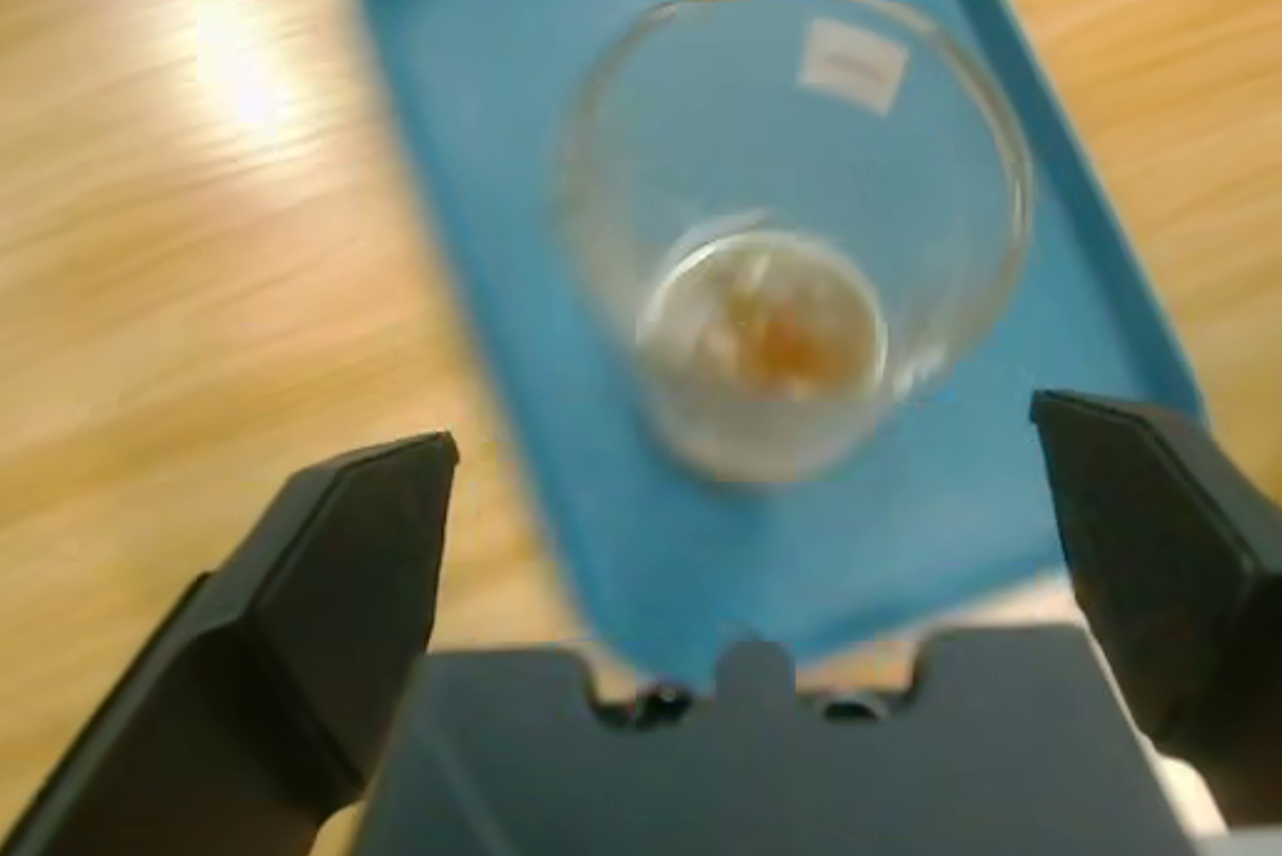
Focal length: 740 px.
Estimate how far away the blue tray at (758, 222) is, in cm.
20.1
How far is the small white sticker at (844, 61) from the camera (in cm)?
20.7
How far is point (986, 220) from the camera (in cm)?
20.6
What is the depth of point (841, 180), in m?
0.205
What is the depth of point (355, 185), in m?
0.199
